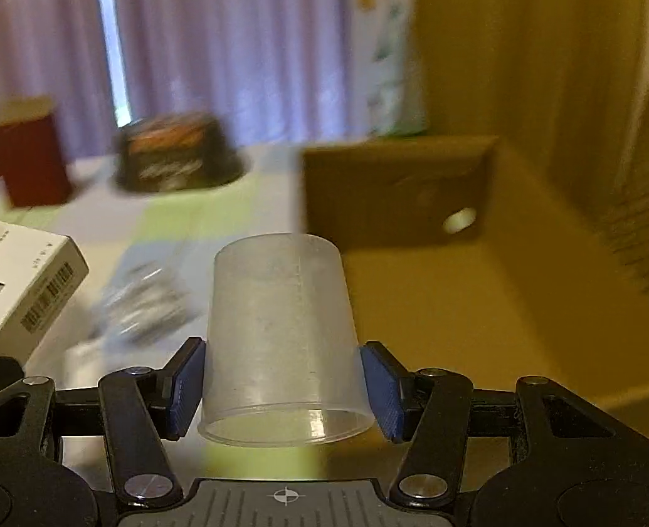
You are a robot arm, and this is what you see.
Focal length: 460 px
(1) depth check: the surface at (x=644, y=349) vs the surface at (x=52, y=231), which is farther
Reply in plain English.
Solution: Of the surface at (x=644, y=349) and the surface at (x=52, y=231), the one with the larger depth is the surface at (x=52, y=231).
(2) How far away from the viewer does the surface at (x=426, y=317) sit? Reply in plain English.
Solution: The estimated depth of the surface at (x=426, y=317) from the camera is 17.0 inches.
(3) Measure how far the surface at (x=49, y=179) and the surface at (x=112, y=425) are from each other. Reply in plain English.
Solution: From the surface at (x=49, y=179) to the surface at (x=112, y=425) it is 25.8 inches.
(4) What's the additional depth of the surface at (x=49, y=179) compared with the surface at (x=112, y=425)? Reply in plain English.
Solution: The surface at (x=49, y=179) is more remote from the camera than the surface at (x=112, y=425) by 20.6 inches.
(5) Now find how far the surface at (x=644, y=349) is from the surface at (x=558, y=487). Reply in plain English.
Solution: The Euclidean distance from the surface at (x=558, y=487) to the surface at (x=644, y=349) measures 9.8 inches.
